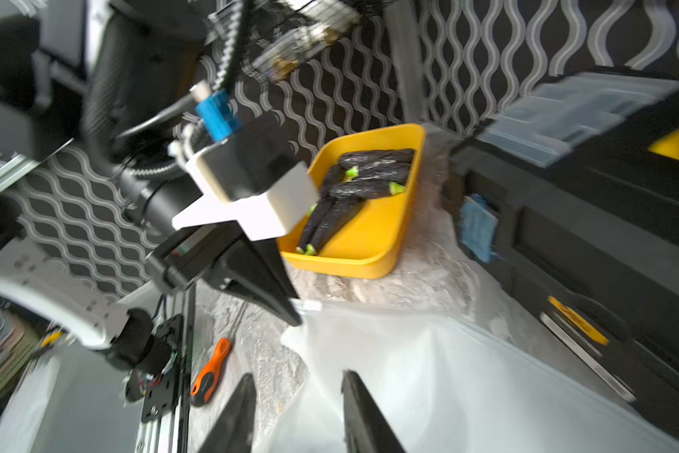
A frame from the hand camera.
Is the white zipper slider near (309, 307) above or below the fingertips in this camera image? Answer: above
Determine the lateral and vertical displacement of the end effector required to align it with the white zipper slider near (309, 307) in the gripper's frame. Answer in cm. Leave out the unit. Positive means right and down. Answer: 0.5, 5.0
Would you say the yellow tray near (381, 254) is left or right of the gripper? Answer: right
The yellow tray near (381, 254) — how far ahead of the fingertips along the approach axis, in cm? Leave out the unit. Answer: 29.4
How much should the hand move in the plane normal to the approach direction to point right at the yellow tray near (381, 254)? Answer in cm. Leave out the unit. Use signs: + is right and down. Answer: 12.0, 12.0
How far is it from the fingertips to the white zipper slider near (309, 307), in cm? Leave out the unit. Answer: 11.1
